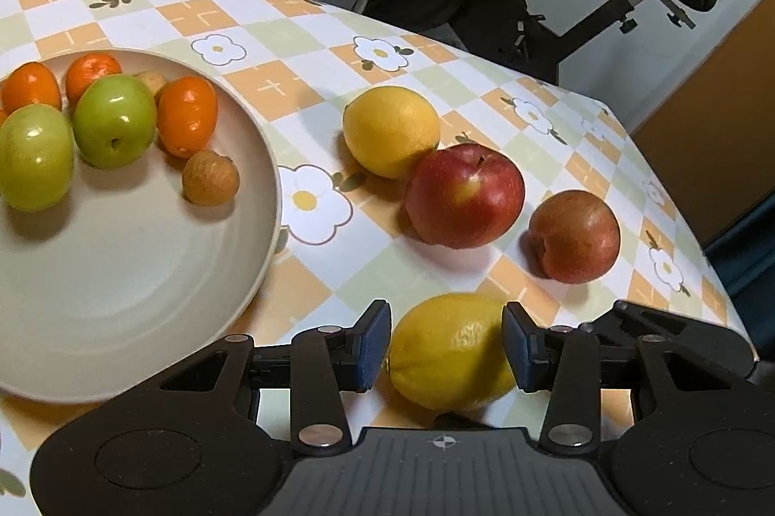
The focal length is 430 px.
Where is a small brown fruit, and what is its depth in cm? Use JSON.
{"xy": [210, 179], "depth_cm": 17.3}
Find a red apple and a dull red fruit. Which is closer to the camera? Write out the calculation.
Red apple: pixel (465, 196), depth ≈ 22.0 cm
Dull red fruit: pixel (573, 236), depth ≈ 26.0 cm
Depths: 22.0 < 26.0
Answer: red apple
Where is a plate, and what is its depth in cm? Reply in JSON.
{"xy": [142, 293], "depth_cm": 14.4}
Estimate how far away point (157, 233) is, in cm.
16.3
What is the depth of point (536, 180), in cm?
36.8
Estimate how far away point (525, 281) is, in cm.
27.9
